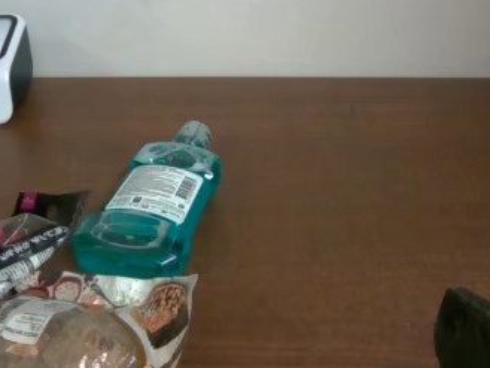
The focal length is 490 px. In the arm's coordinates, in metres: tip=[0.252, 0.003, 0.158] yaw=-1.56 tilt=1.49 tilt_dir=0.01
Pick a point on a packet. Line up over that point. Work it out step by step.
Packet: at (85, 335)
Going straight down, the gripper lands: below the picture
Error right in the picture ~ -0.063 m
Error up in the picture ~ 0.099 m
Picture right, in the arm's axes = (cos(yaw), sin(yaw)) = (cos(-1.56), sin(-1.56)) = (0.011, -1.000)
Picture up, in the arm's axes = (-sin(yaw), cos(yaw)) = (1.000, 0.011)
Move = error right * picture right + error up * picture up = -0.063 * (0.011, -1.000) + 0.099 * (1.000, 0.011) = (0.098, 0.064) m
Target = tip + move = (0.252, 0.003) + (0.098, 0.064) = (0.350, 0.067) m
Distance to move = sqrt(0.098**2 + 0.064**2) = 0.117 m
Lined up already (within 0.02 m)? 0.117 >= 0.02, so no
